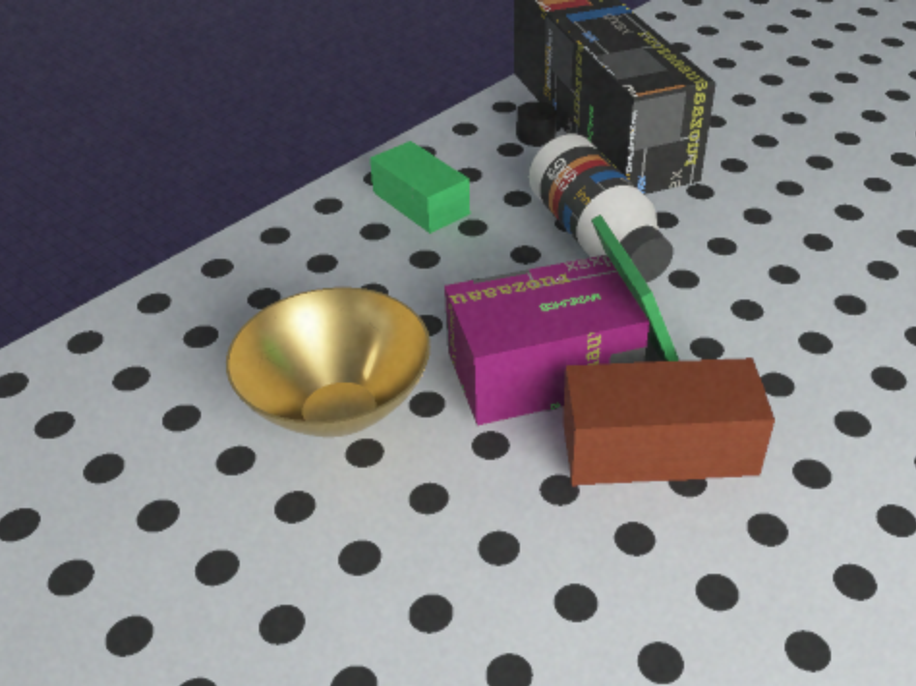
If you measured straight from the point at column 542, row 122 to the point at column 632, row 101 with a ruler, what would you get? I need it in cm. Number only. 10
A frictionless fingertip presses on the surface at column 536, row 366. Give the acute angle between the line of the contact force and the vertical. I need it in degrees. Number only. 90
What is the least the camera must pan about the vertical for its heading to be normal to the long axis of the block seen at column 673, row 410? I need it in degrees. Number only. 1
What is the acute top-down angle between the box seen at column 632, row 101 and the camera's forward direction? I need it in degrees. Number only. 18
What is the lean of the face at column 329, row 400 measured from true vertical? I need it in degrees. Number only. 90
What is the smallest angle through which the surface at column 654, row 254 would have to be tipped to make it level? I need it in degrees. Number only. 90
